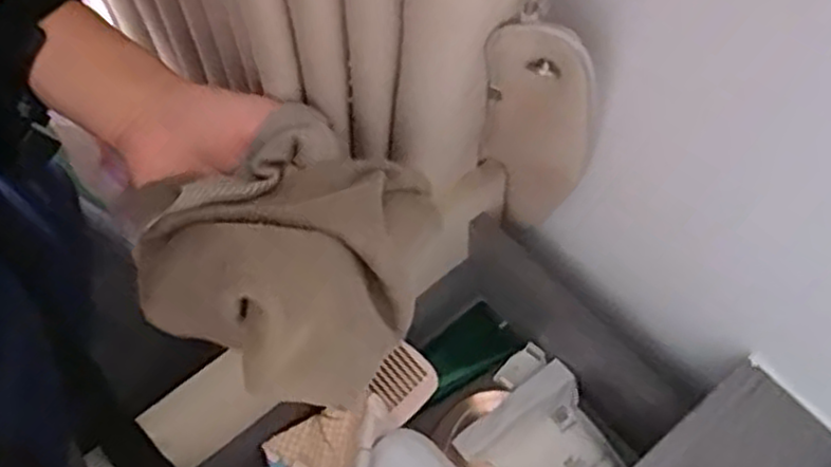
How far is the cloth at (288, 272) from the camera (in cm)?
36.6
